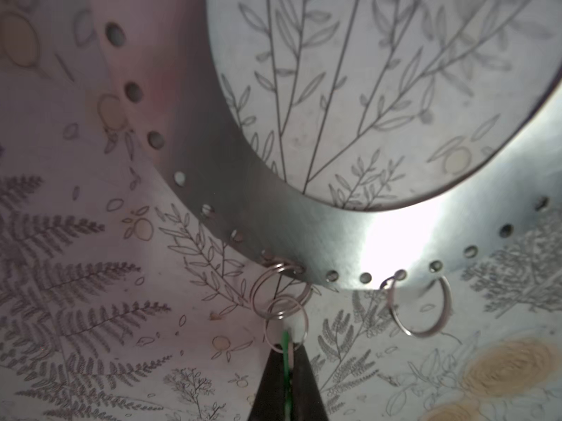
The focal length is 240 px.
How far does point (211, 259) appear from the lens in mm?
85

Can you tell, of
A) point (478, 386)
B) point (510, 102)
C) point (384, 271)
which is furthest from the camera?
point (478, 386)

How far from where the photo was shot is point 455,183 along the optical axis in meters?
0.069

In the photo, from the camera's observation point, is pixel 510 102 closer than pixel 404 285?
Yes

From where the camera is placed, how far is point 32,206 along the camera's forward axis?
0.265ft

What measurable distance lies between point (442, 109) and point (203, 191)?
7.0 centimetres

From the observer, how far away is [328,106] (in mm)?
63

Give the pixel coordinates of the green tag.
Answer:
[285, 344]

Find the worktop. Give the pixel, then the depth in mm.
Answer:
[71,328], 103 mm

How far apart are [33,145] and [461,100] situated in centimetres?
12.0

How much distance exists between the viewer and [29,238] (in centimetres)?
8.6

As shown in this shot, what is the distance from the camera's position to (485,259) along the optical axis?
0.255 ft

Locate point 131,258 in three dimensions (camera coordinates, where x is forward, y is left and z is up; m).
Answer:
(0.087, 0.054, -0.016)

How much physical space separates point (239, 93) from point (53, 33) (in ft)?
0.151

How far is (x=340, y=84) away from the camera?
0.061m

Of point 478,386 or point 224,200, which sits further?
point 478,386

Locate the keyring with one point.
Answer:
[304, 298]

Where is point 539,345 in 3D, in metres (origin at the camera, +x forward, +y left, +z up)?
(0.091, -0.107, -0.052)

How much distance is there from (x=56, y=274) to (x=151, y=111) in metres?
0.074

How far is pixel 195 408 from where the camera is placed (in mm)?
123

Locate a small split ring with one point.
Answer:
(306, 322)
